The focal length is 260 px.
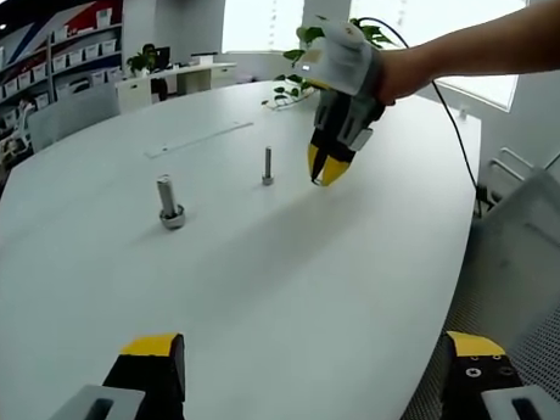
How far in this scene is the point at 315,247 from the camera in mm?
289

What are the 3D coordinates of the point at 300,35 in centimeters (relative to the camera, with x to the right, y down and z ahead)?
(5.9, -67.6, 83.3)

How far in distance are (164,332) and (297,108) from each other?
0.807m

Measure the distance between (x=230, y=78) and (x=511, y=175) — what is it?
3.112 meters

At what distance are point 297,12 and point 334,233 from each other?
128.04 inches

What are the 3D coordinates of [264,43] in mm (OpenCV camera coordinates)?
(-259, -2265, 2975)

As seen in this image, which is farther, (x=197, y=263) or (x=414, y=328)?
(x=197, y=263)

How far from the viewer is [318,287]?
242 mm

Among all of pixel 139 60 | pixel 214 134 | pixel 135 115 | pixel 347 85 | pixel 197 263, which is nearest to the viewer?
pixel 347 85

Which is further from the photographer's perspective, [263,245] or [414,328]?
[263,245]

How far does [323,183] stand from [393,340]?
0.675 feet

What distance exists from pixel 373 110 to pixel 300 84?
2.436 feet

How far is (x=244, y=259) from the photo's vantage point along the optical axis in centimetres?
27.1

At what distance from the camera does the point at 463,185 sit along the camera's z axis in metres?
0.450

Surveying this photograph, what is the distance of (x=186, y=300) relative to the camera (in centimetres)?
22.5

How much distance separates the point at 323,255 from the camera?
0.279 meters

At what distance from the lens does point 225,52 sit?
3447 millimetres

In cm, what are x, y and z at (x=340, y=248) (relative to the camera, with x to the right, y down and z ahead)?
(6.9, 4.5, 28.8)

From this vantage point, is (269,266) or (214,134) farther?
(214,134)

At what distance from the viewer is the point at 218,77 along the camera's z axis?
9.260 feet

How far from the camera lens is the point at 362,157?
1.681 feet

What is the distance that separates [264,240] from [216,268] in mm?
68

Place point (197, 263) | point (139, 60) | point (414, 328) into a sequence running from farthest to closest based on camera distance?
point (139, 60) → point (197, 263) → point (414, 328)
